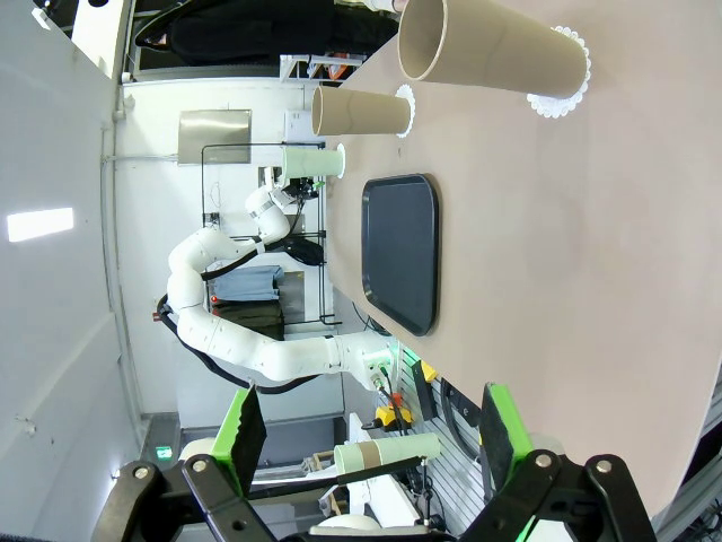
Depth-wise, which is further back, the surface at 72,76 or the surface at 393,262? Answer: surface at 72,76
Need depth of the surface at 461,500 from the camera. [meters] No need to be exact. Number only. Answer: 0.84
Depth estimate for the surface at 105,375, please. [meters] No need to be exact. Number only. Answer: 3.40
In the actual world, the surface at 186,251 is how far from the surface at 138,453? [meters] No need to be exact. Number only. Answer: 4.26
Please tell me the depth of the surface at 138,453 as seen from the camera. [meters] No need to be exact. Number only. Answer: 4.06
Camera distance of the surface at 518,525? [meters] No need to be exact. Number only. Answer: 0.07
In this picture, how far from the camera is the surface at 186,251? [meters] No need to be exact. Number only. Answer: 1.10
